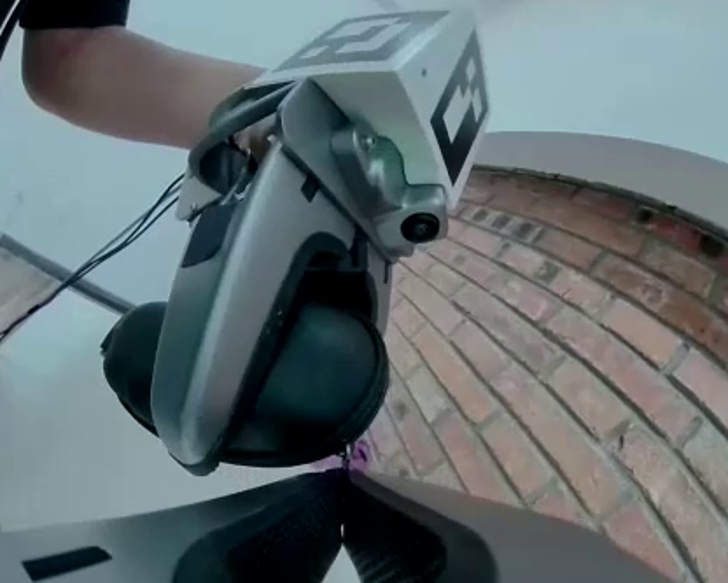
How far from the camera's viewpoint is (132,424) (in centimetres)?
23.1

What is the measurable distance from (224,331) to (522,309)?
0.449 metres

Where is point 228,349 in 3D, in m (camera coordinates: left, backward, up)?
(0.042, -0.074, -0.017)

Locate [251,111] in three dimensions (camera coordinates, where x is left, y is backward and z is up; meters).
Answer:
(0.045, -0.098, 0.078)

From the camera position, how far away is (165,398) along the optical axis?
2.70 inches

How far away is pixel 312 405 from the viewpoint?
0.089 metres

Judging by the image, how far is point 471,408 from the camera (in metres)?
0.368

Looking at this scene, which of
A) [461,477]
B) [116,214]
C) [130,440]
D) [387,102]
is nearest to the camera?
[387,102]

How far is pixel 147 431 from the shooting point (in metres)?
0.240

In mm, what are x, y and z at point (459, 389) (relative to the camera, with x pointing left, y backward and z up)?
(-160, -402, -156)

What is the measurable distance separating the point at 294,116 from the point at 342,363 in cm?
9.2

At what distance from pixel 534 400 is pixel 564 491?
125 millimetres

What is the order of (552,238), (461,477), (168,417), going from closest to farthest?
(168,417)
(461,477)
(552,238)

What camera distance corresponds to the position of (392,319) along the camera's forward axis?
0.625m

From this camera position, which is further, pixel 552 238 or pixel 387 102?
pixel 552 238

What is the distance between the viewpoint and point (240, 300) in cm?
7.8

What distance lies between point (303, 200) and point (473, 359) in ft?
1.330

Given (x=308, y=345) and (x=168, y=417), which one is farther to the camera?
(x=308, y=345)

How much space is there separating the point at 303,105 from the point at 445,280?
0.523m

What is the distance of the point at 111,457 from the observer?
0.590 feet

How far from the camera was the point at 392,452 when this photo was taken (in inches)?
16.25

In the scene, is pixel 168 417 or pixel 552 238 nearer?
pixel 168 417
